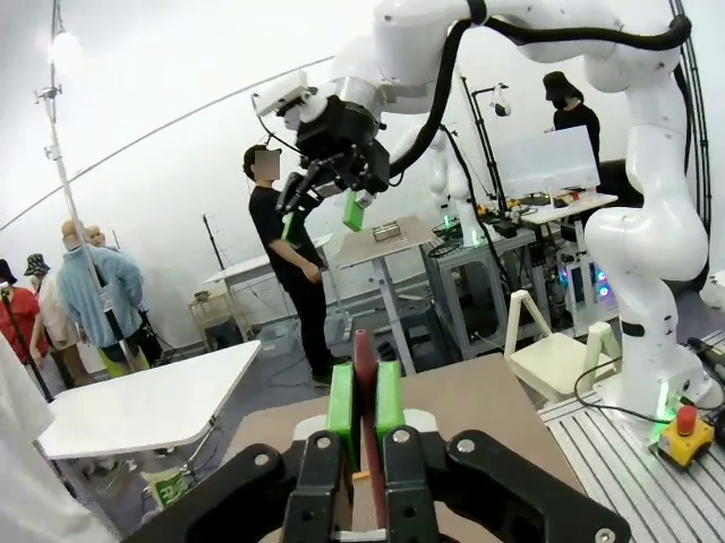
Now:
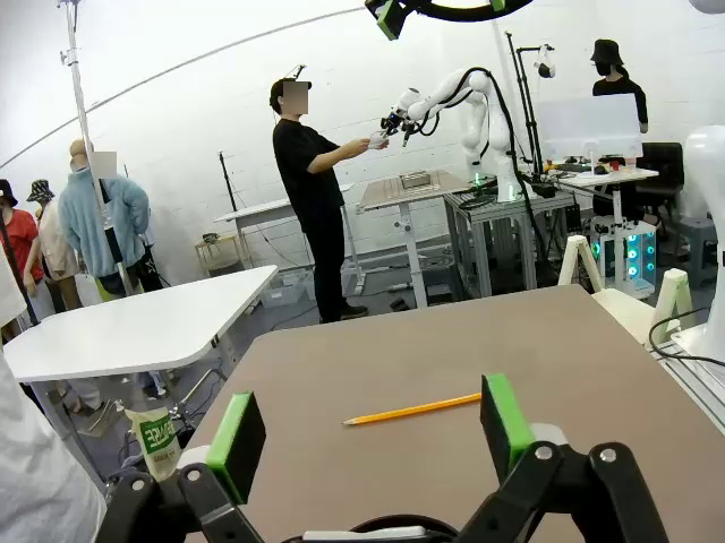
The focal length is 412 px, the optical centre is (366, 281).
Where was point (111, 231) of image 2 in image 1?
[110, 312]
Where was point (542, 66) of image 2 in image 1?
[497, 106]
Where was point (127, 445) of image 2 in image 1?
[143, 501]
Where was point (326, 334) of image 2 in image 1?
[302, 414]
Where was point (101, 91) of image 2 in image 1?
[83, 159]
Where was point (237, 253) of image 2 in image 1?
[229, 310]
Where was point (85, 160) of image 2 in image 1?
[77, 240]
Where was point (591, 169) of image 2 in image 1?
[551, 202]
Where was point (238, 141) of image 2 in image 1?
[219, 201]
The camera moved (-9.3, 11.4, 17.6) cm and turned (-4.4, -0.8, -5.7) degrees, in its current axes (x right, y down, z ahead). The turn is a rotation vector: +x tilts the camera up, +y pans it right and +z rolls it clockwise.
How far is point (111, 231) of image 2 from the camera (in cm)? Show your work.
In image 1: (110, 312)
Lens distortion: too large to triangulate
Depth ≈ 154.0 cm
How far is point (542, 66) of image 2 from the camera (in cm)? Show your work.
In image 1: (497, 106)
Lens distortion: too large to triangulate
Depth ≈ 222.8 cm
